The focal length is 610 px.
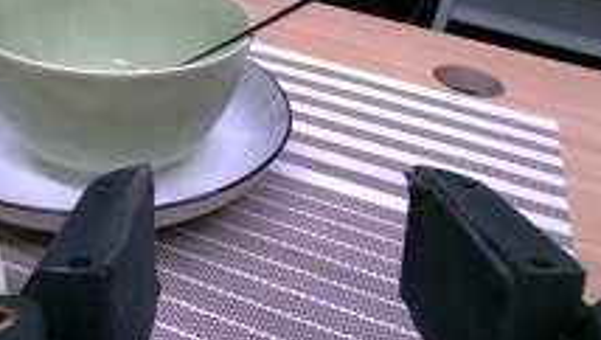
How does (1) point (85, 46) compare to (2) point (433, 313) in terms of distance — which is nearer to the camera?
(2) point (433, 313)

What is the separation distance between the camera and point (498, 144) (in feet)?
1.217

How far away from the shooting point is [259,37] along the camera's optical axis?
1.473 ft

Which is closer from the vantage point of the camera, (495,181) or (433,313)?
(433,313)

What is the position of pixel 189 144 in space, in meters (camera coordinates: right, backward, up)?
(-0.047, -0.253, 0.011)

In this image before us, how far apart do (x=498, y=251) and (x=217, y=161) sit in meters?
0.223

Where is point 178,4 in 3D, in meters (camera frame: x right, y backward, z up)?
(-0.061, -0.300, 0.082)

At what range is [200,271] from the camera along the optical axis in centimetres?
23.9

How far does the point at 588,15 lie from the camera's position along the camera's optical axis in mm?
1729

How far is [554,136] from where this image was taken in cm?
39.3

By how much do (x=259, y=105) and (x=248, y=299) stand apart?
0.378 feet

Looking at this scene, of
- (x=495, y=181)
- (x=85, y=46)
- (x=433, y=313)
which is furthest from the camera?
(x=495, y=181)

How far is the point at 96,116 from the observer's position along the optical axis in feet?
0.707

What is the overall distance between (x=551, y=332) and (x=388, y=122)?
0.298 metres

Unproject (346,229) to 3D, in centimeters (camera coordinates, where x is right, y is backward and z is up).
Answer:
(2.0, -27.8, -2.7)

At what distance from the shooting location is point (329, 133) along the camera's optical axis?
1.140 feet

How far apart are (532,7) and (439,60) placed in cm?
143.9

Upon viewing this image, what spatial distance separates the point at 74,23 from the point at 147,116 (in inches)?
4.26

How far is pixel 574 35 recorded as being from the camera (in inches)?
69.30

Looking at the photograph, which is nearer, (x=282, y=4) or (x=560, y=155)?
(x=560, y=155)

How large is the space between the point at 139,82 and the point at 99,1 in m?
0.114

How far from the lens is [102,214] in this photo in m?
0.082

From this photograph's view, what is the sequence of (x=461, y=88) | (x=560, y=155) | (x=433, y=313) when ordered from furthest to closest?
(x=461, y=88) → (x=560, y=155) → (x=433, y=313)
